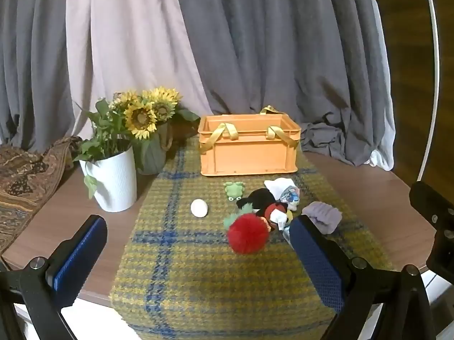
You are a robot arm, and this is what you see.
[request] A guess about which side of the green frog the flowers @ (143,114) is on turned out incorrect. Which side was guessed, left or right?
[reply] right
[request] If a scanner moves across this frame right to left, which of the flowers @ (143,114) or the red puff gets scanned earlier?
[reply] the red puff
